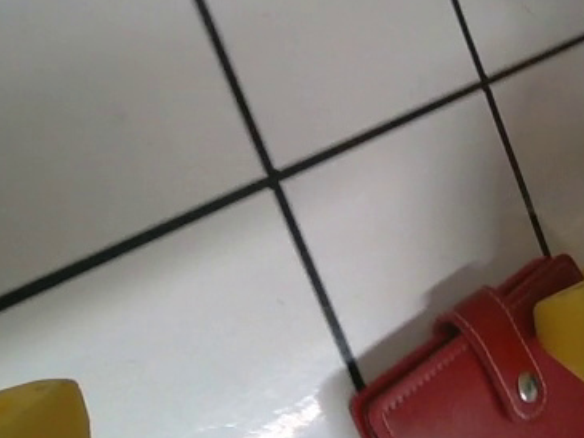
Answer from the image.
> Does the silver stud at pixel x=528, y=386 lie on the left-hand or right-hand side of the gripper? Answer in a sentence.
With the gripper as reference, the silver stud at pixel x=528, y=386 sits to the right.
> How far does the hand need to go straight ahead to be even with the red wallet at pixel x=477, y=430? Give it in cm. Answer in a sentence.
Moving straight along its axis, the tool tip reaches the level of the red wallet at pixel x=477, y=430 after 7.6 cm.
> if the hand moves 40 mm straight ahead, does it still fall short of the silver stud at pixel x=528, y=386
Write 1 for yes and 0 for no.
1
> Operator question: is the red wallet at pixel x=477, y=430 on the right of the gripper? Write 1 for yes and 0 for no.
1
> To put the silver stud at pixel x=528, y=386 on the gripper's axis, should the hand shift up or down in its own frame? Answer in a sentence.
For pointing at the silver stud at pixel x=528, y=386, the required vertical shift in the gripper frame is down.
